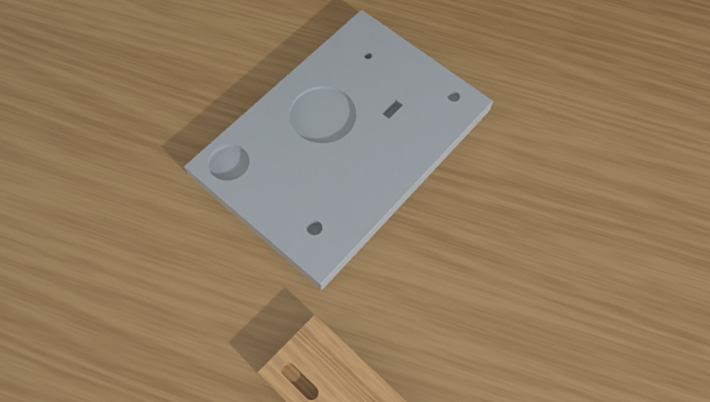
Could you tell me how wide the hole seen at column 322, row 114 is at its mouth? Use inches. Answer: 2.0in
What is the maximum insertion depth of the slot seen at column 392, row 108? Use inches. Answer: 0.3in
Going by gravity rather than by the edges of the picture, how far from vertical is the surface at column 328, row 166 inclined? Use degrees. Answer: 90 deg
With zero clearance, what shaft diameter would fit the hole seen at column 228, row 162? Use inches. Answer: 1.2in
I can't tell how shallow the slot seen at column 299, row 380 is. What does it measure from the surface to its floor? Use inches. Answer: 0.3in
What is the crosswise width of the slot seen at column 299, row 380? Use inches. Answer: 0.3in
